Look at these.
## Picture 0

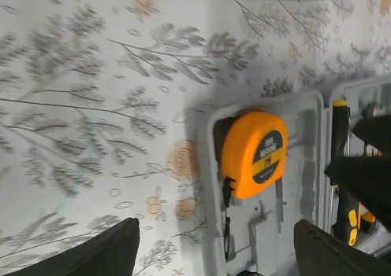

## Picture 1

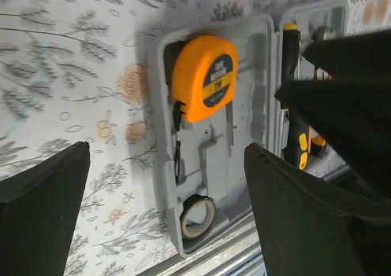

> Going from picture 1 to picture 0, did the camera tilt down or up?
up
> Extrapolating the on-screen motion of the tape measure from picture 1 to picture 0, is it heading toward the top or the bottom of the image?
the bottom
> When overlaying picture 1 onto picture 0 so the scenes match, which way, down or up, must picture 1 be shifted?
down
